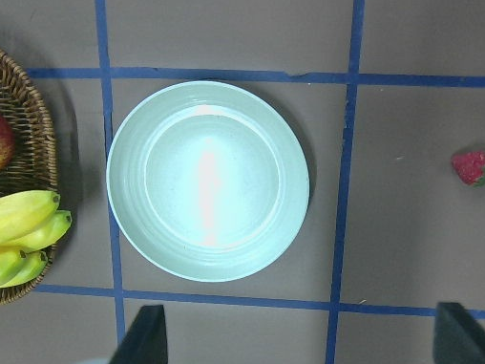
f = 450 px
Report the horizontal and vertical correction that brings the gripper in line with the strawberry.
Move 17.0 centimetres to the right and 2.1 centimetres up to align with the strawberry.
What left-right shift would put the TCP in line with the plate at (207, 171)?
Just about 7.8 centimetres to the left.
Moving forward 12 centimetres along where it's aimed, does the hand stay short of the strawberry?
Yes.
